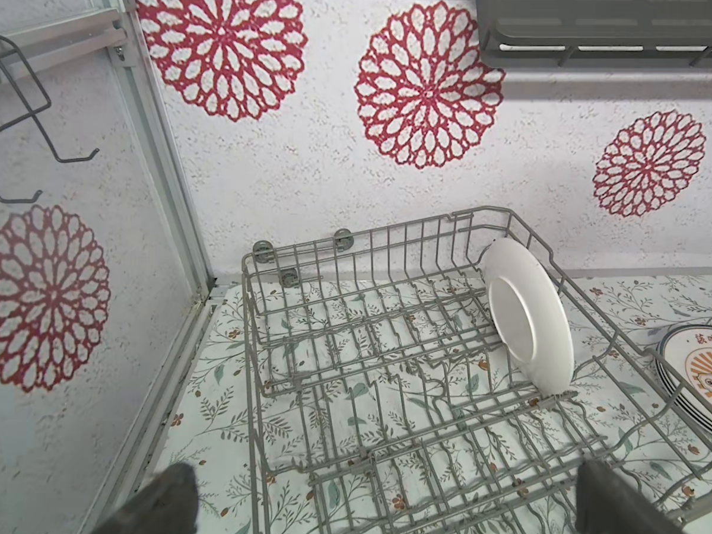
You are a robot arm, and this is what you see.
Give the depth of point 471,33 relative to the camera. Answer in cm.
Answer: 50.0 cm
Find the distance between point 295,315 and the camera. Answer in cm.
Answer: 62.1 cm
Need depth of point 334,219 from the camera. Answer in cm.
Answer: 66.6 cm
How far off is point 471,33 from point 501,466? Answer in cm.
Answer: 49.5 cm
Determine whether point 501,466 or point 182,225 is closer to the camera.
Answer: Point 501,466
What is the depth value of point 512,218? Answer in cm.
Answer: 65.5 cm
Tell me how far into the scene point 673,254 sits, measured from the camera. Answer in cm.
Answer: 68.6 cm
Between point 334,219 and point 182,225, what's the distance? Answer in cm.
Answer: 23.6 cm
